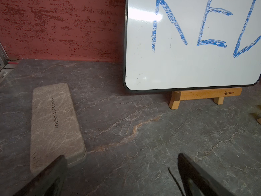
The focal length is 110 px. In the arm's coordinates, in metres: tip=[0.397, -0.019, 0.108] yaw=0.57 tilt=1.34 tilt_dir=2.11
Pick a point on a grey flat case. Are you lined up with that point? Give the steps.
Grey flat case: at (54, 124)
Where the gripper would land, going straight down: (113, 190)
Offset right in the picture ≈ -0.099 m
Offset up in the picture ≈ 0.067 m
Picture right, in the arm's axes = (cos(yaw), sin(yaw)) = (cos(0.57), sin(0.57)) = (0.842, 0.540)
Picture up, in the arm's axes = (-sin(yaw), cos(yaw)) = (-0.540, 0.842)
Move = offset right · picture right + offset up · picture up = -0.099 · (0.842, 0.540) + 0.067 · (-0.540, 0.842) = (-0.120, 0.003) m
Target = tip + move = (0.397, -0.019) + (-0.120, 0.003) = (0.277, -0.016) m
Length of the move = √((-0.120)² + 0.003²) = 0.120 m
Lined up (within 0.02 m)? 0.120 ≥ 0.02, so no
